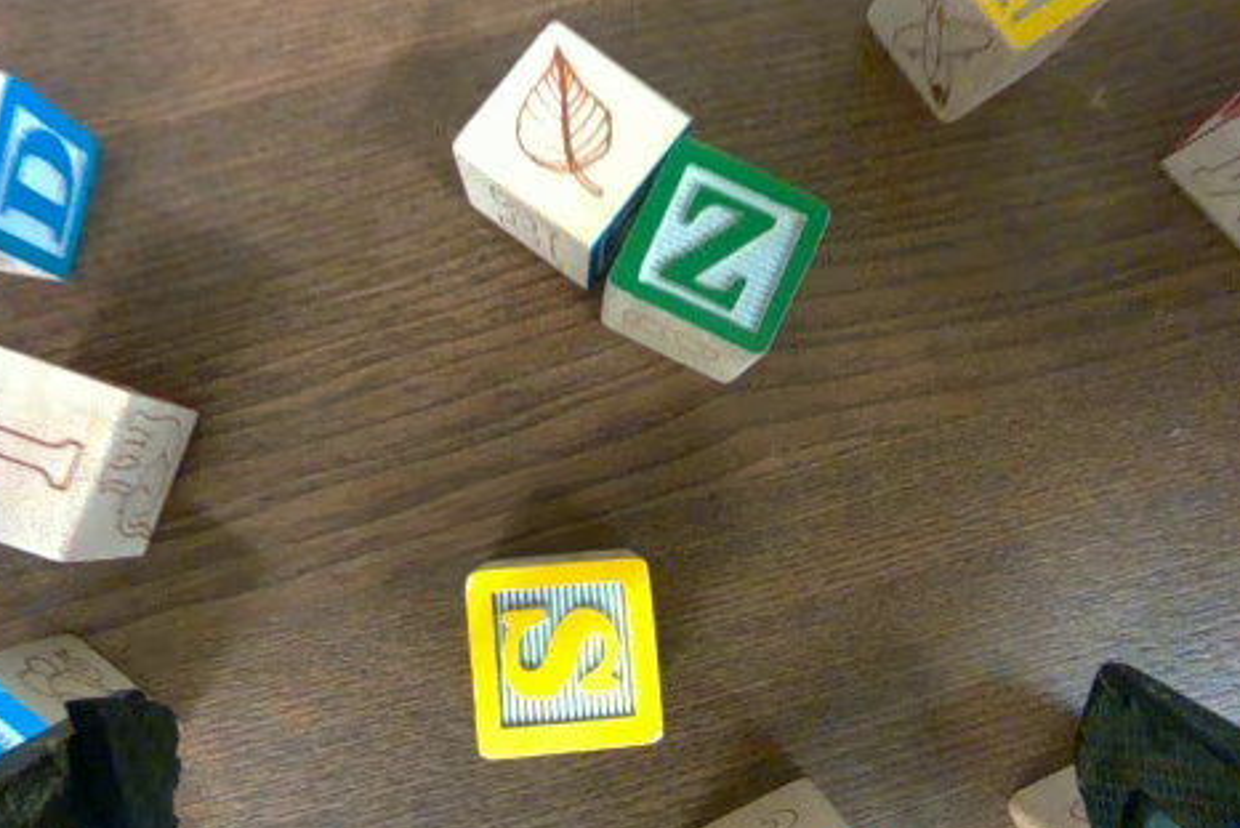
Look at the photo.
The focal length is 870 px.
The physical width of the yellow cube located at (x=560, y=611) comes out to 3.0 cm.
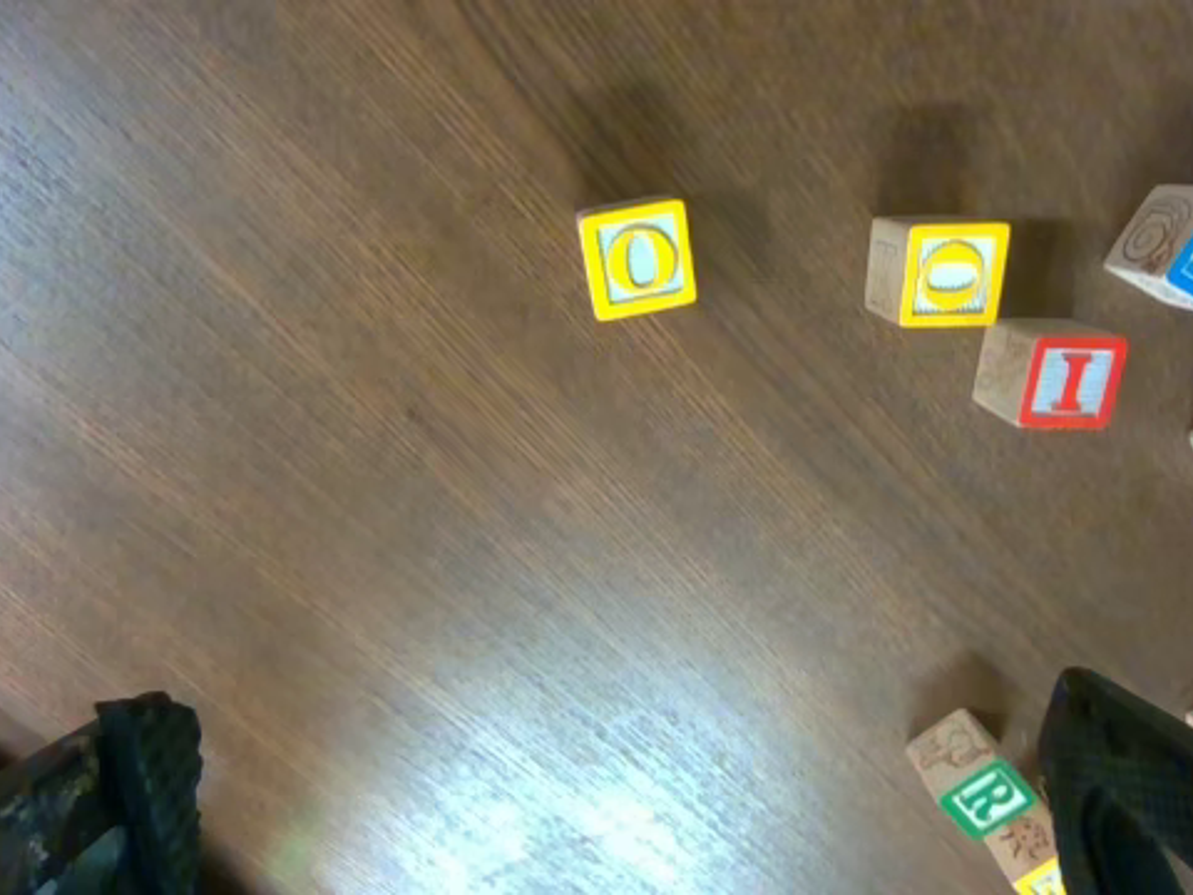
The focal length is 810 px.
The physical width of the yellow-faced wooden cube located at (x=635, y=234) comes out to 3.1 cm.
